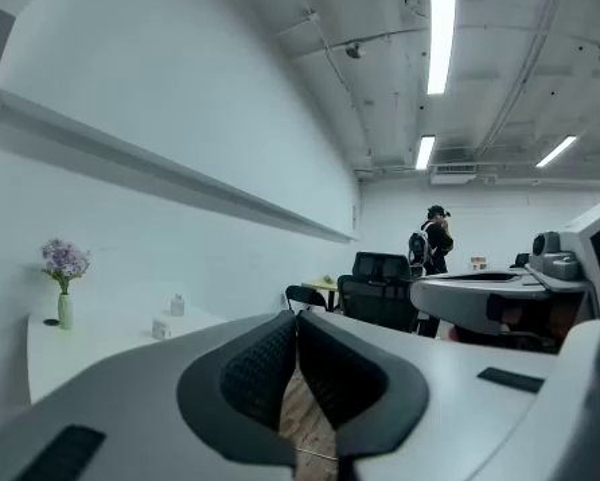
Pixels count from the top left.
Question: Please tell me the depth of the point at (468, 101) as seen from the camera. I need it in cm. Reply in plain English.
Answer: The point at (468, 101) appears at a camera distance of 212.1cm.

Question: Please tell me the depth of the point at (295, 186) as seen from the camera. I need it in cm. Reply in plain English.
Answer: The point at (295, 186) appears at a camera distance of 188.5cm.

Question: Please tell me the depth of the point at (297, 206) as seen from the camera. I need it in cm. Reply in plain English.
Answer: The point at (297, 206) appears at a camera distance of 194.8cm.

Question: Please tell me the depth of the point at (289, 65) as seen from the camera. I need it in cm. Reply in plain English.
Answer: The point at (289, 65) appears at a camera distance of 166.4cm.

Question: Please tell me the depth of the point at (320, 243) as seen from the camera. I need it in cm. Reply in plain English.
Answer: The point at (320, 243) appears at a camera distance of 293.2cm.

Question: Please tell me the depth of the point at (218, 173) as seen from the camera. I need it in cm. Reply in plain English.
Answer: The point at (218, 173) appears at a camera distance of 106.3cm.

